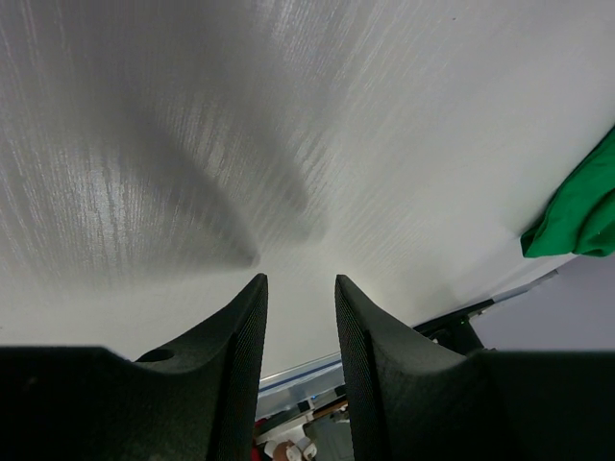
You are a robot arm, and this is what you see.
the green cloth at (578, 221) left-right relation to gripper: right
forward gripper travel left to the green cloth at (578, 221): 8 centimeters
